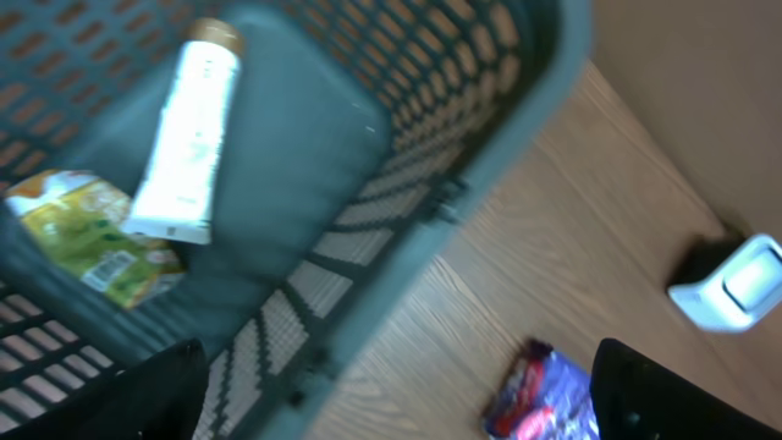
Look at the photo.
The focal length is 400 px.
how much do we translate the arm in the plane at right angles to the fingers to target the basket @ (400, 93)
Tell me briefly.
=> I'd say 0.8 centimeters right and 1.2 centimeters up.
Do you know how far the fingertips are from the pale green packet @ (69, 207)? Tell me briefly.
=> About 34.7 centimeters straight-line.
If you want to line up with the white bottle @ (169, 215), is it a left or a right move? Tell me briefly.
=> Looks like left.
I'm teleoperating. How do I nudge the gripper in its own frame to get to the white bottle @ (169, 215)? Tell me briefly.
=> Move 19.6 centimeters left, 7.6 centimeters down and 24.3 centimeters forward.
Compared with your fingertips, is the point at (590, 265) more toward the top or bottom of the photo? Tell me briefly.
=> The point at (590, 265) is closer to the top edge than the fingertips.
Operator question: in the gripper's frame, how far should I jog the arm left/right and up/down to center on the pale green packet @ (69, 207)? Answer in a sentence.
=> It's 26.2 centimeters left and 5.8 centimeters down in the gripper's frame.
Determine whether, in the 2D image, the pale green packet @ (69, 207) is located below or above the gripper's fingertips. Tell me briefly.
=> In the 2D image, the pale green packet @ (69, 207) is above the gripper's fingertips.
